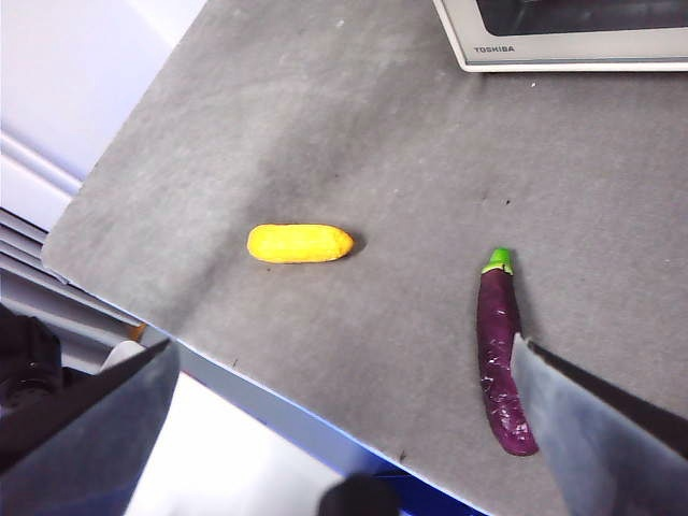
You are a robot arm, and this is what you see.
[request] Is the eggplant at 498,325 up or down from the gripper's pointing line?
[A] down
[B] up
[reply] A
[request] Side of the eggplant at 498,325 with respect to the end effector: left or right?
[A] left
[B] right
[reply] B
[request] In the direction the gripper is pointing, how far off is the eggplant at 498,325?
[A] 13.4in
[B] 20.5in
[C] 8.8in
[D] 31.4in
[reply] C
